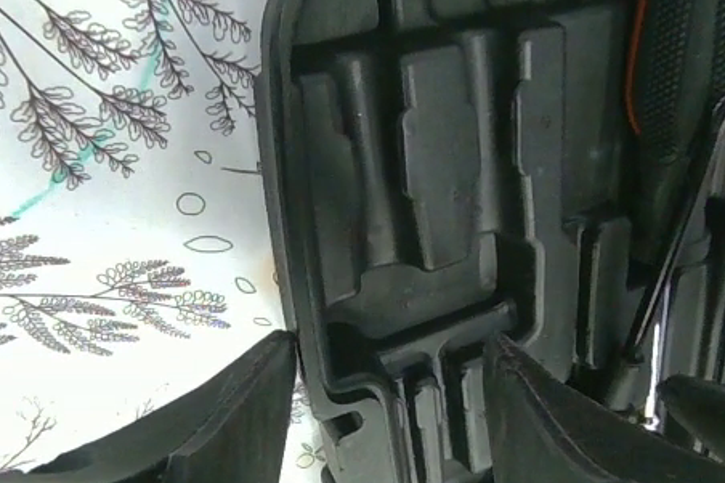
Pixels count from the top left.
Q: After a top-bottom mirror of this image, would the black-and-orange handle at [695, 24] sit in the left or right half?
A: right
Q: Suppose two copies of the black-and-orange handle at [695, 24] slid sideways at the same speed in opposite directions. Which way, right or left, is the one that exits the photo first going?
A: right
